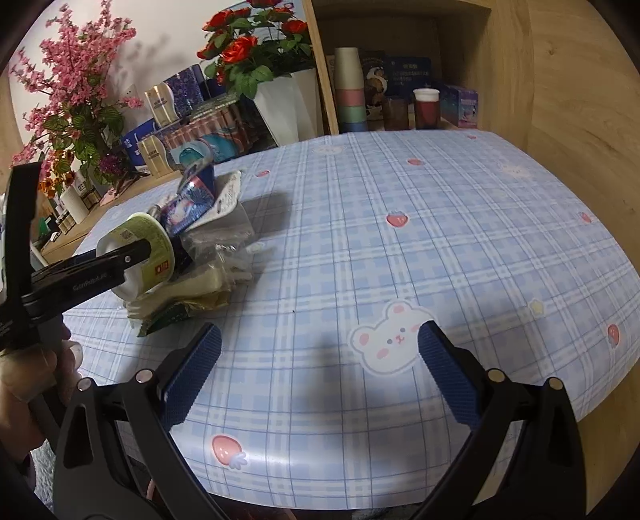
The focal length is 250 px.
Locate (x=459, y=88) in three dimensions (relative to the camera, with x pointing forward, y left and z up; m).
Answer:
(0.493, -0.390, 0.475)

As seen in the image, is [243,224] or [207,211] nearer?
[207,211]

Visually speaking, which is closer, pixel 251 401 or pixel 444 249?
pixel 251 401

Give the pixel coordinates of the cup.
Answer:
(159, 252)

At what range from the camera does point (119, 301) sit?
0.257m

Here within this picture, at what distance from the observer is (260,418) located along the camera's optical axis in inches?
5.65

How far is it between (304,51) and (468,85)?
474 millimetres

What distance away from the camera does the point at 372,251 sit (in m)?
0.239

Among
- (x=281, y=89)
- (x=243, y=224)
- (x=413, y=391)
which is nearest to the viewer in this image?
(x=413, y=391)

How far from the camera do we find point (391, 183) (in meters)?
0.324

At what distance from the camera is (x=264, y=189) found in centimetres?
37.9

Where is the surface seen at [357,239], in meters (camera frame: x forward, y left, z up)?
(0.256, -0.039, 0.018)

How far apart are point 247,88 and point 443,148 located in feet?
1.287

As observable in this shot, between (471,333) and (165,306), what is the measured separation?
263mm

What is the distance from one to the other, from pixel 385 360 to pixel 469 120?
0.684 metres

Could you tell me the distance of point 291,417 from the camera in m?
0.142

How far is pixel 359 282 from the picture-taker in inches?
8.51

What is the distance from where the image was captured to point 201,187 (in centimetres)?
22.8
